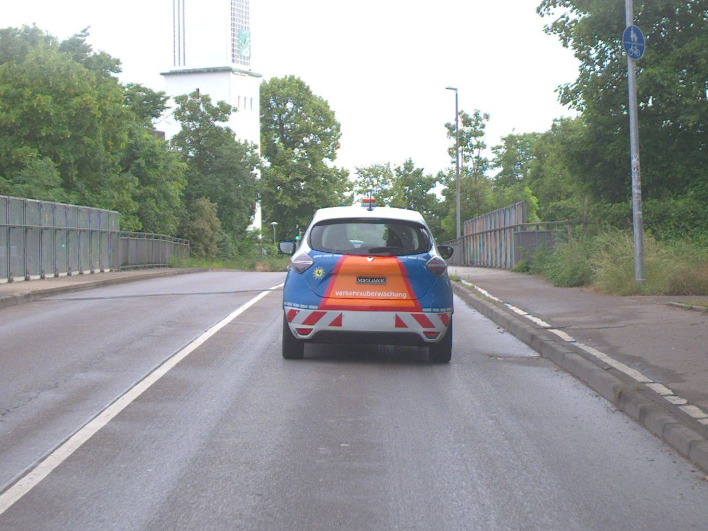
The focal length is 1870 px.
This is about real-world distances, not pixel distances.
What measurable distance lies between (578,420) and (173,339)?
8584 mm

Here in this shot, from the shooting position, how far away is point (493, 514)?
31.0 ft

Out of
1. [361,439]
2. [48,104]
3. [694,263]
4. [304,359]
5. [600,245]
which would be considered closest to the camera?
[361,439]

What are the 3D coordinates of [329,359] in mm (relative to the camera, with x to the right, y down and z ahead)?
(-232, 891, 17871)

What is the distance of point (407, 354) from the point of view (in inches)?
697

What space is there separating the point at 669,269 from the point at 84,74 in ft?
115

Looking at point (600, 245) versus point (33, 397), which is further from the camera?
point (600, 245)

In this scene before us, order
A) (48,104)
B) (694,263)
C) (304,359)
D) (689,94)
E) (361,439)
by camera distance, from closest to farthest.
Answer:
(361,439)
(304,359)
(694,263)
(689,94)
(48,104)

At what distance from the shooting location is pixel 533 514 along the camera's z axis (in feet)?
31.0

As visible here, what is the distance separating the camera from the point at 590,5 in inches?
1698

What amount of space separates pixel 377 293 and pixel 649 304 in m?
10.3

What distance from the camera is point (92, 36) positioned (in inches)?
3112

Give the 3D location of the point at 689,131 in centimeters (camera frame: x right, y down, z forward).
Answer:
(725, -288, 4036)

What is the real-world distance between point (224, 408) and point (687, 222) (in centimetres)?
2561

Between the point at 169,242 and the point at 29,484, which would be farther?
the point at 169,242

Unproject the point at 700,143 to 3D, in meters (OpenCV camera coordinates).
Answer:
(7.52, -2.63, 40.54)

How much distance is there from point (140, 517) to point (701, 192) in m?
32.2

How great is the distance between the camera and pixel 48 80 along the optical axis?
2508 inches

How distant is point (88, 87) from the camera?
63.4 meters

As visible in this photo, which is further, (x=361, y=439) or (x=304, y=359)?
(x=304, y=359)

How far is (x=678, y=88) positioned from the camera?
39266 mm

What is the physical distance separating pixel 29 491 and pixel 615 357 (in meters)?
8.86

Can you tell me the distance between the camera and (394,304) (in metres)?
17.7
